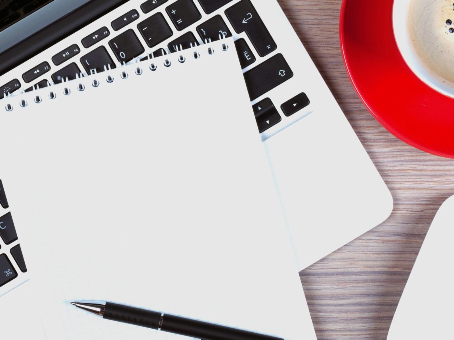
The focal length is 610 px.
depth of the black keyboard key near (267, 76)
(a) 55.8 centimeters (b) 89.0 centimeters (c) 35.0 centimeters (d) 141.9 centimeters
(c) 35.0 centimeters
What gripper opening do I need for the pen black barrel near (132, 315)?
0.9 centimeters.
